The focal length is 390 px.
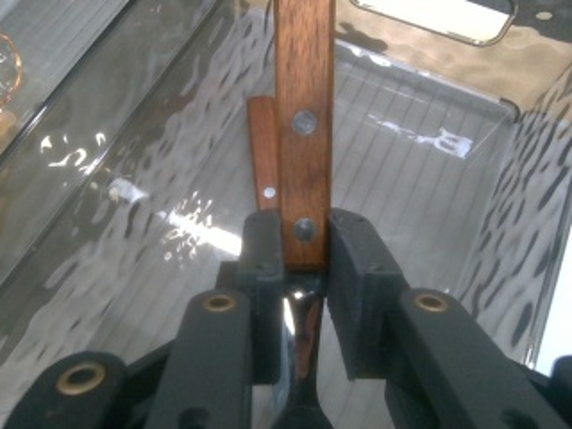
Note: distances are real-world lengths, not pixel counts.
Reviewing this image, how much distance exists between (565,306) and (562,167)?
0.09m

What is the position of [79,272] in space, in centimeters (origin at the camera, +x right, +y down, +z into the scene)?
(-8.2, 2.3, 15.0)

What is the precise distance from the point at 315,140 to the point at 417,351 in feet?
0.15

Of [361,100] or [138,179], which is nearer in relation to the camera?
[138,179]

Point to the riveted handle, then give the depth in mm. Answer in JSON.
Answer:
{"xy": [304, 108], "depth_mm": 85}

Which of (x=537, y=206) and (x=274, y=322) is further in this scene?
(x=537, y=206)

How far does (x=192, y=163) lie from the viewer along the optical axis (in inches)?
7.96

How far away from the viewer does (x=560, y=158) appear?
0.494ft

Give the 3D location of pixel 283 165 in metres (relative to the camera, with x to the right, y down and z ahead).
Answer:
(-0.001, -0.011, 0.086)

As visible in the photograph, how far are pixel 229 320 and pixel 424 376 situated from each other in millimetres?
31

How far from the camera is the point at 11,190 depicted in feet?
0.47

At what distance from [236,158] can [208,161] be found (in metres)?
0.02

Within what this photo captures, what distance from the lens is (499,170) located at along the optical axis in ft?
0.71

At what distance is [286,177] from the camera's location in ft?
0.28

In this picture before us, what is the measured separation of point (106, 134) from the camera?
0.589 feet

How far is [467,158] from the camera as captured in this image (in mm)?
223

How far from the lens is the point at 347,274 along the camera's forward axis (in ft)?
0.26

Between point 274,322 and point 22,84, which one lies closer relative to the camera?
point 274,322
